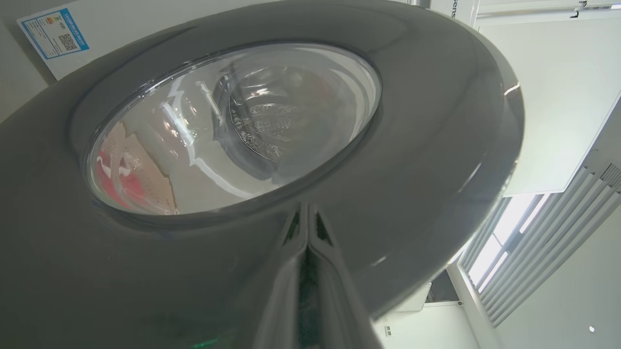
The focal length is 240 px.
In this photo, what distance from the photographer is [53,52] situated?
14.43 inches

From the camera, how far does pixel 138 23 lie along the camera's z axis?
1.184ft

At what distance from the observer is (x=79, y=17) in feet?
1.129
